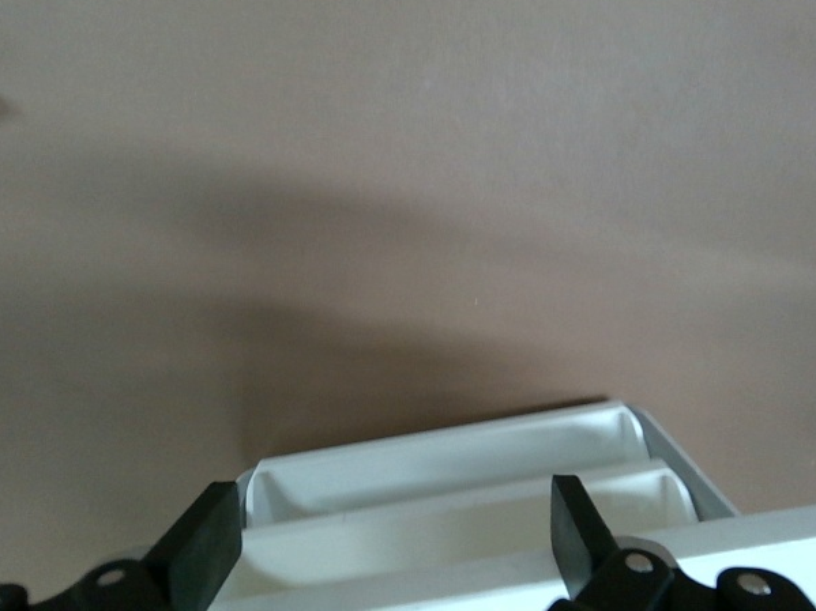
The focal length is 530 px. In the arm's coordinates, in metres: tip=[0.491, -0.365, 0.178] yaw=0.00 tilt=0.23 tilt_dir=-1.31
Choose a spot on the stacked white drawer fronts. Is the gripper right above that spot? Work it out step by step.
Stacked white drawer fronts: at (455, 481)
Where the gripper would land: (398, 301)
Offset right in the picture ≈ 0.033 m
Offset up in the picture ≈ -0.120 m
Picture right, in the arm's axes = (cos(yaw), sin(yaw)) = (cos(0.00), sin(0.00)) = (1.000, 0.000)
Picture up, in the arm's axes = (-sin(yaw), cos(yaw)) = (0.000, 1.000)
Move = offset right × picture right + offset up × picture up = 0.033 × (1.000, 0.000) + (-0.120) × (0.000, 1.000) = (0.033, -0.120) m
Goal = tip + move = (0.491, -0.365) + (0.033, -0.120) = (0.524, -0.485) m
Length of the move = √(0.033² + (-0.120)²) = 0.124 m
Lined up (within 0.02 m)? 0.124 ≥ 0.02, so no
